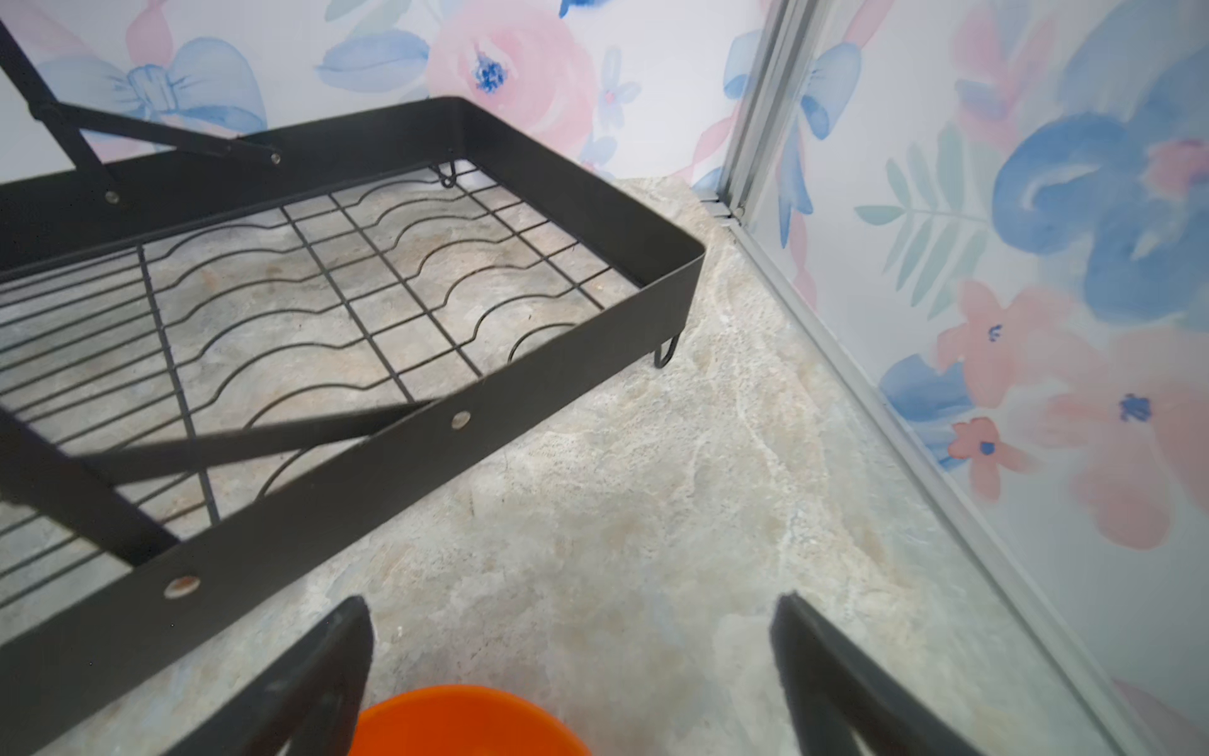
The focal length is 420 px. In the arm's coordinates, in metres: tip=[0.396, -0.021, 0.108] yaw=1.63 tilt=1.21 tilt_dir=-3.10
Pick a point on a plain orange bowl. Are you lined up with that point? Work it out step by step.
Plain orange bowl: at (468, 720)
Going straight down, the gripper lands at: (555, 696)
Gap right in the image ≈ -0.025 m
Gap up in the image ≈ -0.012 m
Image right, in the arm's axes = (cos(yaw), sin(yaw)) = (cos(1.63), sin(1.63)) = (-0.059, 0.998)
Image up, in the arm's axes = (-sin(yaw), cos(yaw)) = (-0.998, -0.059)
Move = gap right · image right + gap up · image up = -0.025 · (-0.059, 0.998) + (-0.012) · (-0.998, -0.059) = (0.013, -0.024) m
Target = tip + move = (0.396, -0.021) + (0.013, -0.024) = (0.409, -0.045) m
Length of the move = √(0.013² + (-0.024)²) = 0.027 m
Lined up (within 0.02 m)? 0.027 ≥ 0.02, so no
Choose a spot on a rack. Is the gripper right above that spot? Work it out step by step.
Rack: at (556, 386)
Going straight down, the gripper lands at: (555, 696)
Gap right in the image ≈ -0.004 m
Gap up in the image ≈ 0.106 m
Image right, in the arm's axes = (cos(yaw), sin(yaw)) = (cos(1.63), sin(1.63)) = (-0.059, 0.998)
Image up, in the arm's axes = (-sin(yaw), cos(yaw)) = (-0.998, -0.059)
Move = gap right · image right + gap up · image up = -0.004 · (-0.059, 0.998) + 0.106 · (-0.998, -0.059) = (-0.106, -0.010) m
Target = tip + move = (0.396, -0.021) + (-0.106, -0.010) = (0.290, -0.031) m
Length of the move = √((-0.106)² + (-0.010)²) = 0.106 m
Lined up (within 0.02 m)? 0.106 ≥ 0.02, so no
